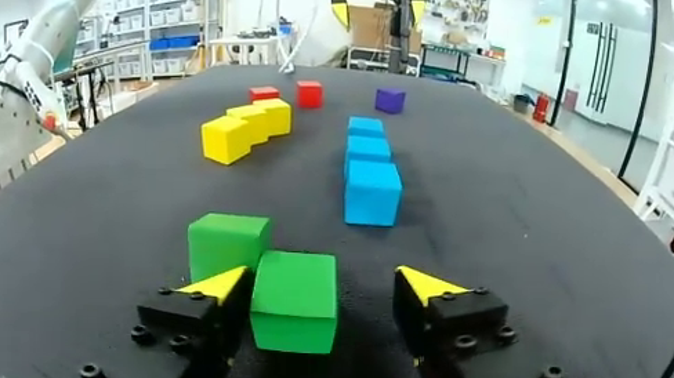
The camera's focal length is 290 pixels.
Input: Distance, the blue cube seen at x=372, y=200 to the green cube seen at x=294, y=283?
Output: That's roughly 83 millimetres.
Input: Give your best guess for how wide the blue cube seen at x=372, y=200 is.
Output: Roughly 32 millimetres.
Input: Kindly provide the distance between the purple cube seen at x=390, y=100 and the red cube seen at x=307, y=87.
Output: My estimate is 113 millimetres.
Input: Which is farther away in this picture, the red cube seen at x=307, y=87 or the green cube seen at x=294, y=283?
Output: The red cube is further away.
